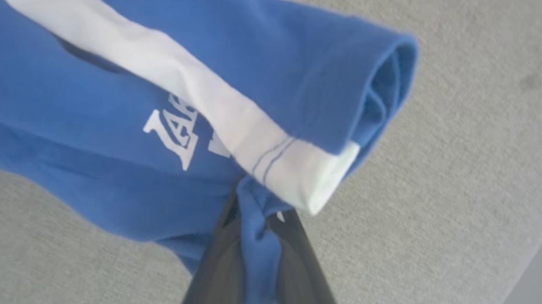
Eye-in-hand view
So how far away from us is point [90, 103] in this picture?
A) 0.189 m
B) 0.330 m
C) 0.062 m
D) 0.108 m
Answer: D
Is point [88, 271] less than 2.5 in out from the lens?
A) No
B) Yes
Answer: A
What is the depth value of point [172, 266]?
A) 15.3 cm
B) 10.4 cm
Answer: A
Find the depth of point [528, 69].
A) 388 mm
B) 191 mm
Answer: B
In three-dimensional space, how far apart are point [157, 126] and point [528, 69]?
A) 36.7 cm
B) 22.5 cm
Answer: B
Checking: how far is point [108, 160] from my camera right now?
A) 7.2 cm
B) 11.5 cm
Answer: B
